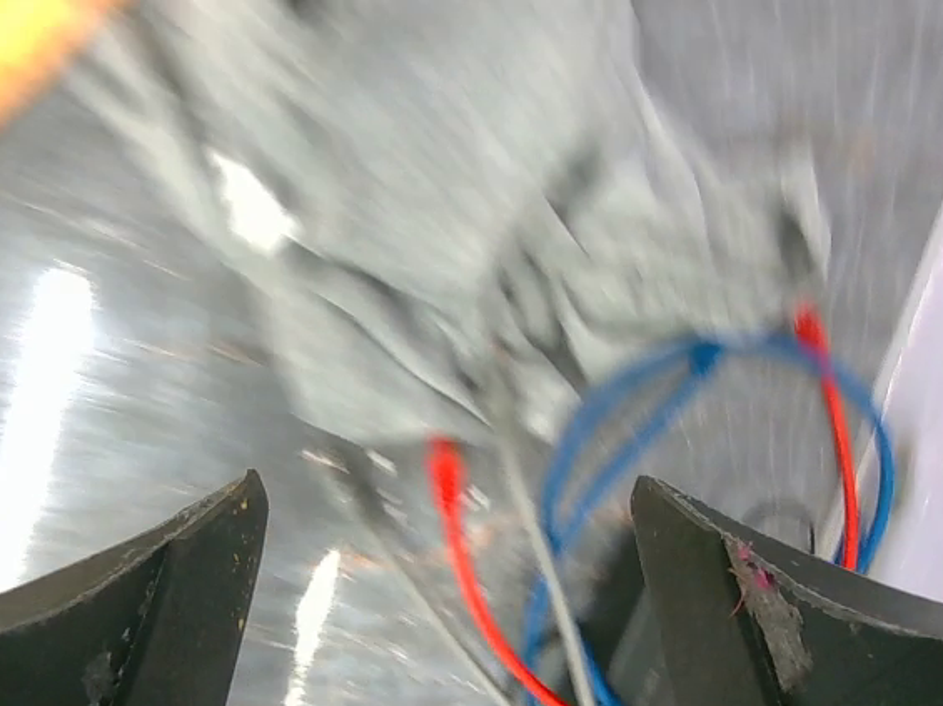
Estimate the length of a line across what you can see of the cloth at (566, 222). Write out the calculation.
Physical size ≈ 26.7 cm
Edge pixels: (187, 222), (823, 222)
Size in pixels = 823 - 187 = 636 px
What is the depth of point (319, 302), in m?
0.253
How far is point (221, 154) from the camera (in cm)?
25.1
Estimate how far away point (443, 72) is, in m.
0.233
